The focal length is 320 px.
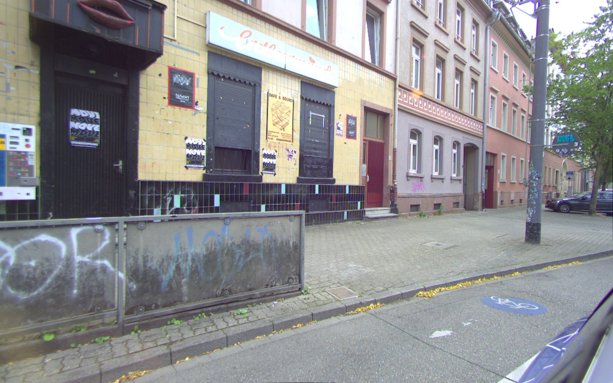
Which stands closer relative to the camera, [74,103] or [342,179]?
[74,103]

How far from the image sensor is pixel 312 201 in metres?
9.16

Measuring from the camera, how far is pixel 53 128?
16.5ft

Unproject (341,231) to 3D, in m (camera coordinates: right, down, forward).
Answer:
(1.00, 1.09, 8.17)

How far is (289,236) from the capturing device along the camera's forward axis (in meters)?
6.98

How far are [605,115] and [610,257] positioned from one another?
14.2 metres

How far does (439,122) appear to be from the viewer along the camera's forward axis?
1452 centimetres

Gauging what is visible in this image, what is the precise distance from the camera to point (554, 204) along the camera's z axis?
824 inches

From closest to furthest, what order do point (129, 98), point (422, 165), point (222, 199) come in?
point (129, 98)
point (222, 199)
point (422, 165)

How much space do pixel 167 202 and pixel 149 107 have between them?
177cm

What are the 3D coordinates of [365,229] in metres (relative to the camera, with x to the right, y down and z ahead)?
(1.72, 1.10, 8.59)

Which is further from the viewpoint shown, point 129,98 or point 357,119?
point 357,119

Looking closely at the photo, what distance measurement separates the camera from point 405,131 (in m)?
12.5

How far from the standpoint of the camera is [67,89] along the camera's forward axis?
17.4 feet

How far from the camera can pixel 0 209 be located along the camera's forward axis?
14.9 ft

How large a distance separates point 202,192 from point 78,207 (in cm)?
215

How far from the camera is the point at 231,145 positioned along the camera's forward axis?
286 inches

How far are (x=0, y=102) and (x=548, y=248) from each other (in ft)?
35.9

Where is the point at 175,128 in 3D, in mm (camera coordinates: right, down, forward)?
(-2533, -1152, 6346)

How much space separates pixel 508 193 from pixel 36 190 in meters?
25.3

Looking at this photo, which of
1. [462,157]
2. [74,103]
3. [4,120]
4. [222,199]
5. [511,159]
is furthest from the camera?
[511,159]

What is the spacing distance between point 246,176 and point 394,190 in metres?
6.44

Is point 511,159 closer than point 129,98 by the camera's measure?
No
